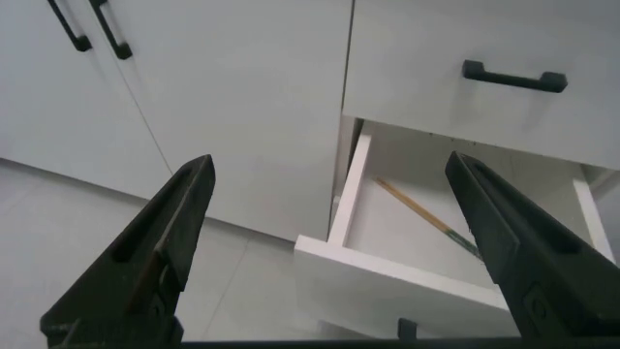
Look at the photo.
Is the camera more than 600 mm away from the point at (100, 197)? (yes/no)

Yes.

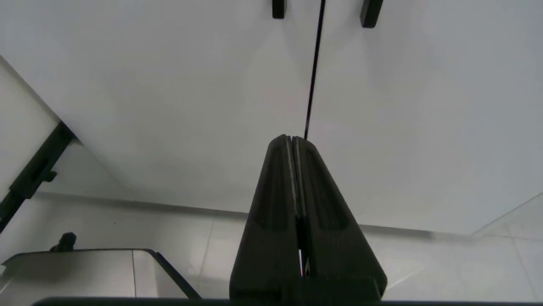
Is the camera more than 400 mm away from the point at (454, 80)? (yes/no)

No.

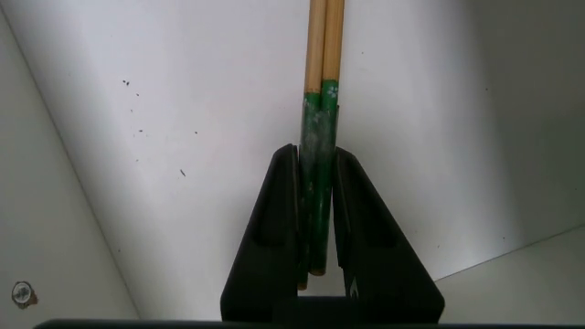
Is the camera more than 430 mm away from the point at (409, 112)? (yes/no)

No.

